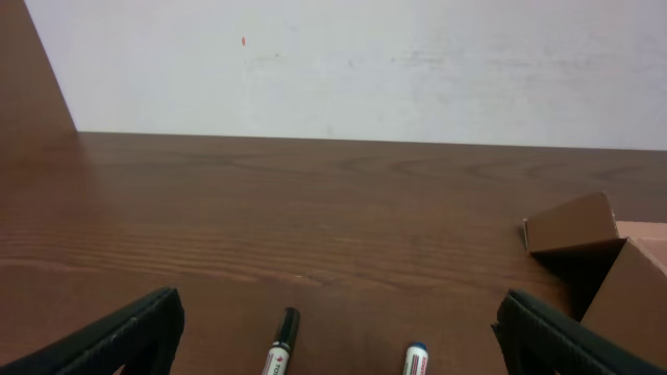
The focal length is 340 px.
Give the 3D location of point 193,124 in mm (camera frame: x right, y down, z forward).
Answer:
(-264, -117, 624)

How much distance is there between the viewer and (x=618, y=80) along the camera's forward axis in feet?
1.760

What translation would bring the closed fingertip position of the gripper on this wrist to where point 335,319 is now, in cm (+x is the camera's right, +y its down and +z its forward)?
(0.0, 8.0, 19.6)

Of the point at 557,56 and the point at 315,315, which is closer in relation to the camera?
the point at 315,315

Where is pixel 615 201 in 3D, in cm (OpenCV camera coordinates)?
(37.7, 1.8, 45.1)

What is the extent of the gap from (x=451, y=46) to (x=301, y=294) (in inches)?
17.28

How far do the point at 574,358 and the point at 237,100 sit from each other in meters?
0.604

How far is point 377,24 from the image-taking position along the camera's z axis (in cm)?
51.8

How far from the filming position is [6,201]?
17.38 inches

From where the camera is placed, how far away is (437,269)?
34.3cm

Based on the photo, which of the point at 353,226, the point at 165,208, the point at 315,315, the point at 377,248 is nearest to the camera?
the point at 315,315

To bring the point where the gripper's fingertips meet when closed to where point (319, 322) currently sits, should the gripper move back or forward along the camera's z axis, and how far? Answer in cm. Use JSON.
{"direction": "forward", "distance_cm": 19.3}

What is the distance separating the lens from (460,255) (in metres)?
0.360

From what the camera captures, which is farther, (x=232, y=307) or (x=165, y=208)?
(x=165, y=208)

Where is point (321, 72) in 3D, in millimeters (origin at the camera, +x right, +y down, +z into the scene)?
(-24, -191, 560)

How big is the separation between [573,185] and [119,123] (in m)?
0.776

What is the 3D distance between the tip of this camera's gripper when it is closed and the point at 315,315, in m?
0.214

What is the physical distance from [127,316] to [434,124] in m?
0.581

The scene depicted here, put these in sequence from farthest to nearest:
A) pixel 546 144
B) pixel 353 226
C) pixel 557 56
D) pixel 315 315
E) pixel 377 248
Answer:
pixel 546 144
pixel 557 56
pixel 353 226
pixel 377 248
pixel 315 315

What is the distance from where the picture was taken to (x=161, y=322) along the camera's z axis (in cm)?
8.5

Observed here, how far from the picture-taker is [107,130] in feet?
2.107

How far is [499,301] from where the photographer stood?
30.8cm

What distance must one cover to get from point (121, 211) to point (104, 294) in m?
0.142

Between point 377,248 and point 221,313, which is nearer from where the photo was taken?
point 221,313

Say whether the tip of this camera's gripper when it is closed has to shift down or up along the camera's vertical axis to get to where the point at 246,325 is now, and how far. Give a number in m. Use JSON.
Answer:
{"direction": "down", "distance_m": 0.082}

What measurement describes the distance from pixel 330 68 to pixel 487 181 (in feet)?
0.994

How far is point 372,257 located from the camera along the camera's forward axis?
357 millimetres
